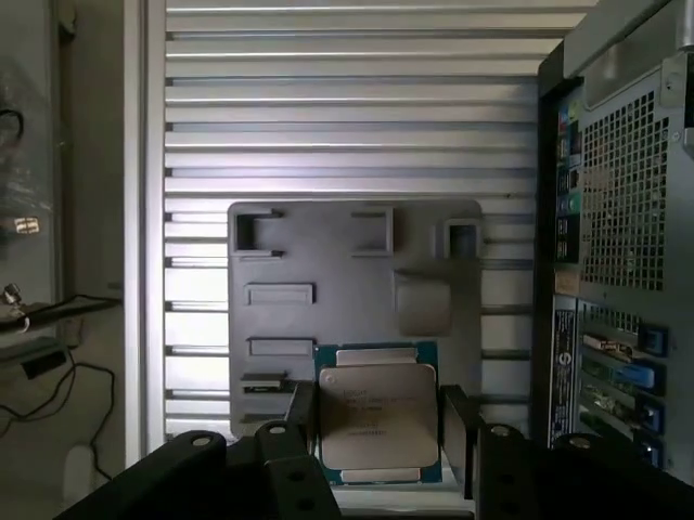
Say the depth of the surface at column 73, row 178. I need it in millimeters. 1210 mm.
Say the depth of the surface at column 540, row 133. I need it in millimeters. 349 mm.
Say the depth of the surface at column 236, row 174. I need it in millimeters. 372 mm.
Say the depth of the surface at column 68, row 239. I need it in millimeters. 1192 mm.
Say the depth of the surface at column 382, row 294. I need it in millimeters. 364 mm.
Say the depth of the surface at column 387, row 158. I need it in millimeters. 367 mm.
